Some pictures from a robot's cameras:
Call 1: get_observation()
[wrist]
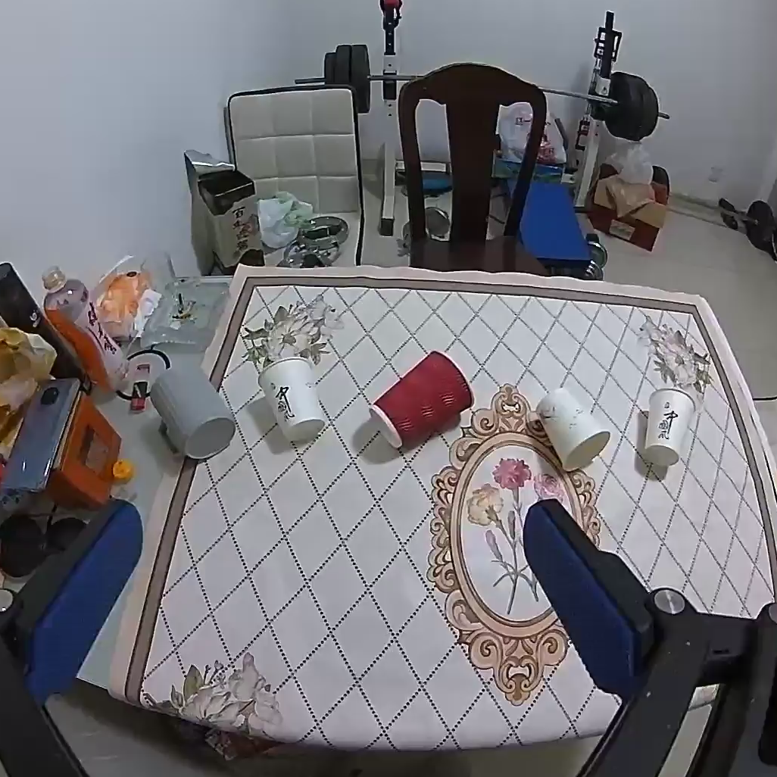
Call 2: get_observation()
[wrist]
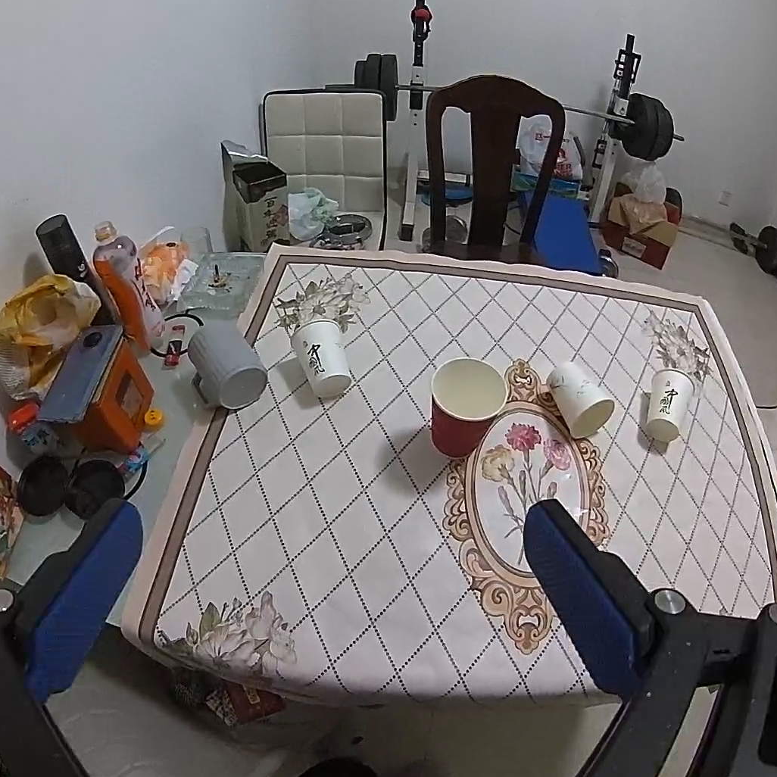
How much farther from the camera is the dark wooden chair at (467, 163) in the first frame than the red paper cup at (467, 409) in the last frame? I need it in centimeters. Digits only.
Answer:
68.0
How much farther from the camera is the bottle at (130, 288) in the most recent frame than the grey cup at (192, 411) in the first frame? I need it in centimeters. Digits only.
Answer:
8.5
